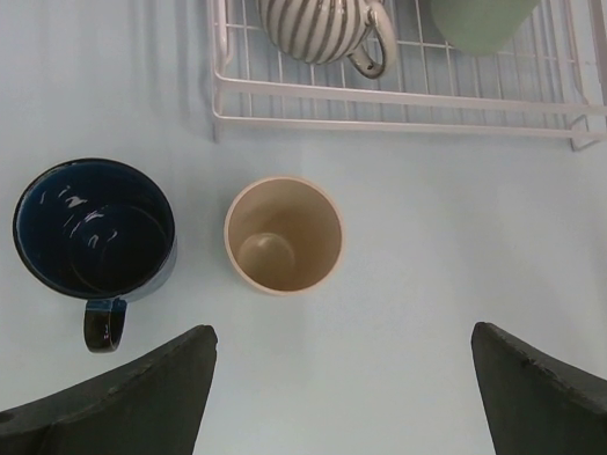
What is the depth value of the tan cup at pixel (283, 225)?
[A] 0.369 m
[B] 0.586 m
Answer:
[A] 0.369 m
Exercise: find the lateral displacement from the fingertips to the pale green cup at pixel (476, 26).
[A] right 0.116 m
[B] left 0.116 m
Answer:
[A] right 0.116 m
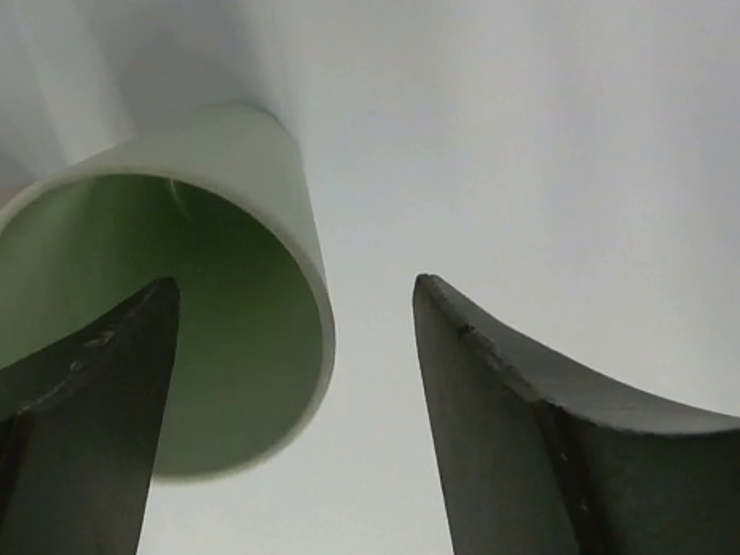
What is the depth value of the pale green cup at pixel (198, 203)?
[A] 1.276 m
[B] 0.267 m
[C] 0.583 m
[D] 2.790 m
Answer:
[B] 0.267 m
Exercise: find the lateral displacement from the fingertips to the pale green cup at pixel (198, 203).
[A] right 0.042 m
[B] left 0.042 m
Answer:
[B] left 0.042 m
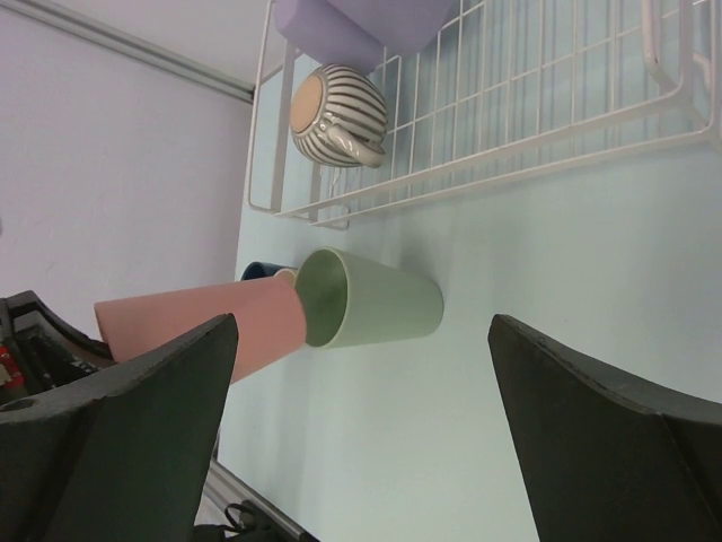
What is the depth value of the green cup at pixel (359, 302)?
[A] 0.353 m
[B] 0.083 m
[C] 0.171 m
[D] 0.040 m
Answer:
[A] 0.353 m
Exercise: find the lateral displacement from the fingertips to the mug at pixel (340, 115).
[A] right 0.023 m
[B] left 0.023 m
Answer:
[B] left 0.023 m
